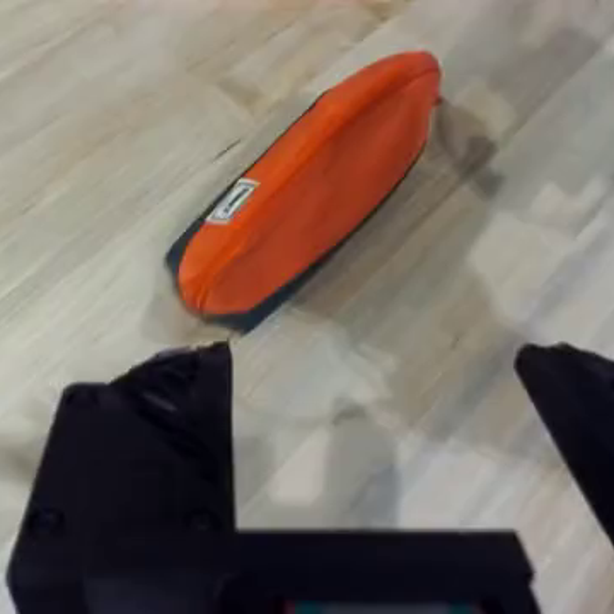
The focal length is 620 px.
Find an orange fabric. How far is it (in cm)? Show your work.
Pixel: (336, 161)
Edges: (192, 307), (437, 63)
Size in pixels = √((437 − 192)² + (307 − 63)²) = 346 px
Actual size ≈ 22.3 cm
Depth = focal length × actual size / size in pixels = 620 × 22.3 / 346 = 40.0 cm
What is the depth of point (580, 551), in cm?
40.9
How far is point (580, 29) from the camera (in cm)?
54.1
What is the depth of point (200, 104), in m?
0.45
